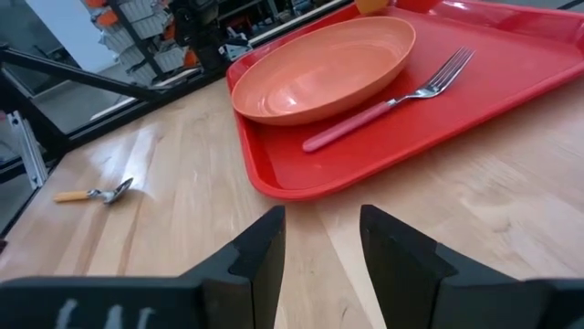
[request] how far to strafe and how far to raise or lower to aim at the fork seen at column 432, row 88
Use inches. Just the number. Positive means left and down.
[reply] (-5.3, -1.0)
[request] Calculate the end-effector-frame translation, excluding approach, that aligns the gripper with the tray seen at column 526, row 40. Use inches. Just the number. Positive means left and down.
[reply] (-9.4, -2.8)
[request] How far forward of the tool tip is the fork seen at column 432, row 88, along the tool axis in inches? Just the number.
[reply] 8.5
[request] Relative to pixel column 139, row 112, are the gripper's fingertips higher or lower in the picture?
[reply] lower
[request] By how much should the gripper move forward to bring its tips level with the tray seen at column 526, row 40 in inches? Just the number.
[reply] 9.6
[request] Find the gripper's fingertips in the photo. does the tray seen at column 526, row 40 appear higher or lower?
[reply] higher
